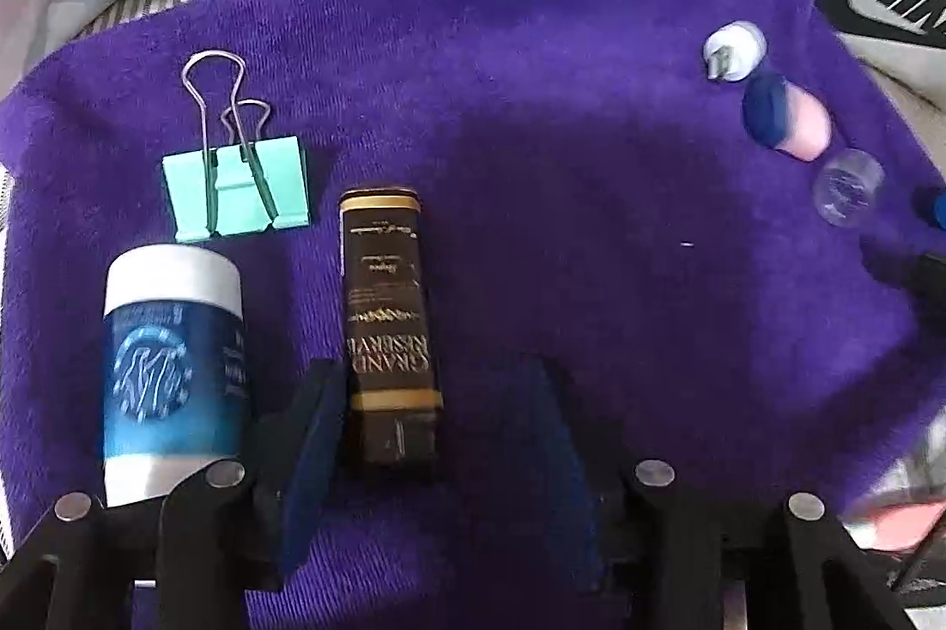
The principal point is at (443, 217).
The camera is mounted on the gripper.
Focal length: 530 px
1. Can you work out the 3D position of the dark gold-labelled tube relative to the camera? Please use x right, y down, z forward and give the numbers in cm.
(-1.3, 2.1, 13.1)
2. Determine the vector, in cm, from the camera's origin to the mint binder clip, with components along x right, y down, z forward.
(-5.8, -1.3, 14.4)
